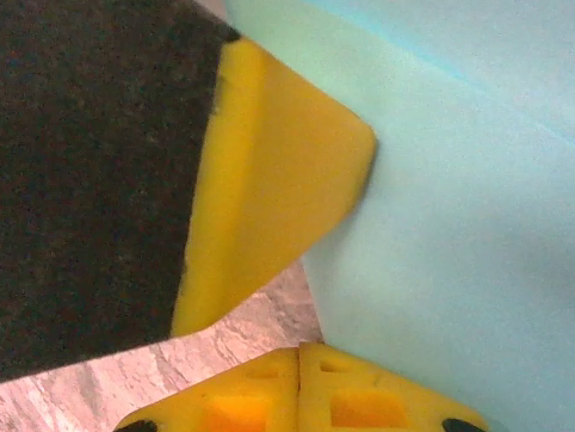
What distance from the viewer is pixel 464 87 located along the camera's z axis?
6.8cm

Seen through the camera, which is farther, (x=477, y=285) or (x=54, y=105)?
(x=477, y=285)

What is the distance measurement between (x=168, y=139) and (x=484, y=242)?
0.168 ft

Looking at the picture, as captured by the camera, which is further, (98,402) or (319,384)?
(98,402)

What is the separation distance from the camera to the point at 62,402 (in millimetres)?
169

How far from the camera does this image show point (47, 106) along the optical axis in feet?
0.134

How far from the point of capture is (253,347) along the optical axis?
0.350 ft

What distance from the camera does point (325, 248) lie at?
89 millimetres

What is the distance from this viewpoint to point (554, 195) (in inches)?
2.55

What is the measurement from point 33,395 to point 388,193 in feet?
0.561

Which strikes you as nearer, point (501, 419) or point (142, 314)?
point (142, 314)

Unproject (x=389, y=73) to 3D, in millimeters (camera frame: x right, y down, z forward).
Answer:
(17, -23, 74)

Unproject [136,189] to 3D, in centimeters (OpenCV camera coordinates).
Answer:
(-1.5, -0.3, 4.6)

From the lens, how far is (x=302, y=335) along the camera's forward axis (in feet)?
0.320

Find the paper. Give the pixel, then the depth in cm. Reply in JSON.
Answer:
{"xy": [506, 146], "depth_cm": 6.7}

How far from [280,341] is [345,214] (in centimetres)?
3.8

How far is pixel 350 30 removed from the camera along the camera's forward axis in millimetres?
76

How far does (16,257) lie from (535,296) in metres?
0.068
